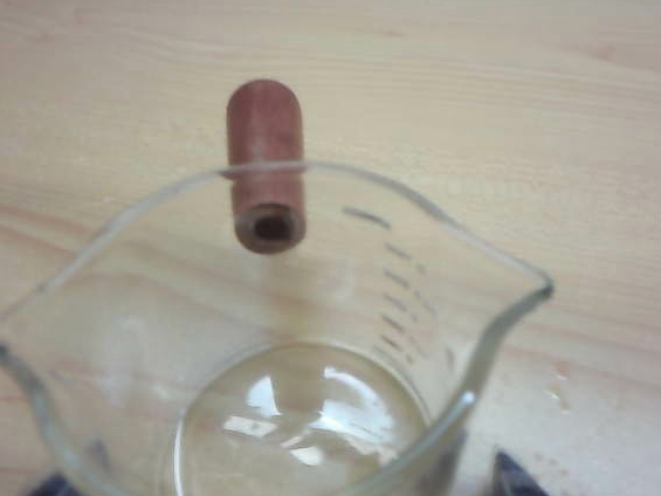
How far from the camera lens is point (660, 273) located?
0.140m

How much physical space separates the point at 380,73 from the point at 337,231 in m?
0.098

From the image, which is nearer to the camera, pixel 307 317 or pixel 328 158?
pixel 307 317

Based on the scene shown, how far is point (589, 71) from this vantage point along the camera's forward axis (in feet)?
0.713

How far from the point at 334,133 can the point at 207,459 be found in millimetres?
122

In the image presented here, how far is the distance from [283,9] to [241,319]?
0.197 meters

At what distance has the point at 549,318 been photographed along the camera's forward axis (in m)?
0.132

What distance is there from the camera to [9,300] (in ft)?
0.472

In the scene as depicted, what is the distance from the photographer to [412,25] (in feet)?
0.841

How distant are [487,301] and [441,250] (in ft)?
0.068

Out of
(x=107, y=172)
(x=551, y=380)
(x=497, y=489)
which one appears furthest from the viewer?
(x=107, y=172)

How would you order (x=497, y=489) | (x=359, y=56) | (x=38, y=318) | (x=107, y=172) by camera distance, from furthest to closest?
1. (x=359, y=56)
2. (x=107, y=172)
3. (x=38, y=318)
4. (x=497, y=489)

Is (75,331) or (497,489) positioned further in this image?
(75,331)

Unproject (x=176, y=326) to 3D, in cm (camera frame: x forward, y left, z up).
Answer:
(13.6, 3.9, -2.0)

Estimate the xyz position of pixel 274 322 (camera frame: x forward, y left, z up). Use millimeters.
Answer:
(135, 14, -19)

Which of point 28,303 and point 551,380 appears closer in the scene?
point 551,380

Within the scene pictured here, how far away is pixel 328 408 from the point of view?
0.383 feet

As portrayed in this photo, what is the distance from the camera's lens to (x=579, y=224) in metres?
0.155

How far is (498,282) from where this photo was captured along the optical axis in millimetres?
140

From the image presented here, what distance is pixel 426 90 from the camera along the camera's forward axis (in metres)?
0.213

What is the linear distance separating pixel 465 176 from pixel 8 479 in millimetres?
145

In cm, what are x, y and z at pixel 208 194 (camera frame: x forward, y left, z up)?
(17.2, 3.9, 1.7)

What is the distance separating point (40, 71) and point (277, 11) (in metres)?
0.115
